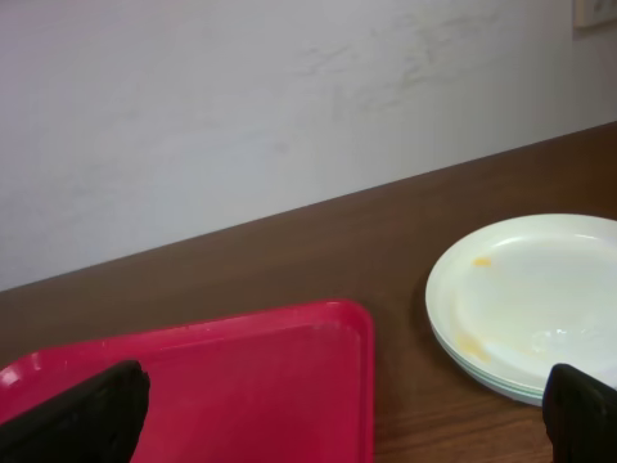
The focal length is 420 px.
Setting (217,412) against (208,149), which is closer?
(217,412)

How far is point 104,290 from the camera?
0.603 m

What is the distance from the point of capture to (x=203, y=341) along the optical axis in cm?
42.0

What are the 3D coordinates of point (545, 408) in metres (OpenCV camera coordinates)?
(0.055, 0.041, 0.092)

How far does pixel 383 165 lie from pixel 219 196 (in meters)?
0.252

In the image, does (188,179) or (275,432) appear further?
(188,179)

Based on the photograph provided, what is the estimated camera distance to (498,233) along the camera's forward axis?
37.5 centimetres

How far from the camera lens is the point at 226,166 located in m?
0.622

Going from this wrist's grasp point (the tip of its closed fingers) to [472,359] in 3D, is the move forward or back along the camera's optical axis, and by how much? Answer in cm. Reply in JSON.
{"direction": "forward", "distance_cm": 17.7}

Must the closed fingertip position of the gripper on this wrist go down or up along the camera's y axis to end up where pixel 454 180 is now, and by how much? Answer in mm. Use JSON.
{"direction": "up", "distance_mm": 105}

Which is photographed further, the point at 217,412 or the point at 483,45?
the point at 483,45

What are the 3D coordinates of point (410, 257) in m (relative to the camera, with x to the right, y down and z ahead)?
(0.110, 0.028, 0.438)

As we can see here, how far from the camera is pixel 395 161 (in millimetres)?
617

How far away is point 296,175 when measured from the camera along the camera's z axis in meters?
0.627

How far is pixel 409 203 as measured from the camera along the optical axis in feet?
1.795

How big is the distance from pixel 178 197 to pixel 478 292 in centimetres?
46.5

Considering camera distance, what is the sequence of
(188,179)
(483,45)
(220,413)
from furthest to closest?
(188,179), (483,45), (220,413)

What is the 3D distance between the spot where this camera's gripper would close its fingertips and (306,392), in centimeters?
24.6

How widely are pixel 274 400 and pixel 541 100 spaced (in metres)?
0.543

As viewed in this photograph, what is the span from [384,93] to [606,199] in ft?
1.005

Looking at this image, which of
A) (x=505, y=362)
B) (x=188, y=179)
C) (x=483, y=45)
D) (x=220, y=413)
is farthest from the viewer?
(x=188, y=179)

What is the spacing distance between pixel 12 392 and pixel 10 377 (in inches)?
0.76

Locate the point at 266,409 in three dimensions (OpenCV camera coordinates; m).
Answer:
(-0.031, 0.136, 0.322)

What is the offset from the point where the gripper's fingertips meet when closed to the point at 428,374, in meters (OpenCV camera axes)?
(0.081, 0.071, 0.206)

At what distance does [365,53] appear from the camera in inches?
21.66

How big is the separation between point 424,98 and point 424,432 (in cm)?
45.4

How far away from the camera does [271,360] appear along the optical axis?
36.7 centimetres
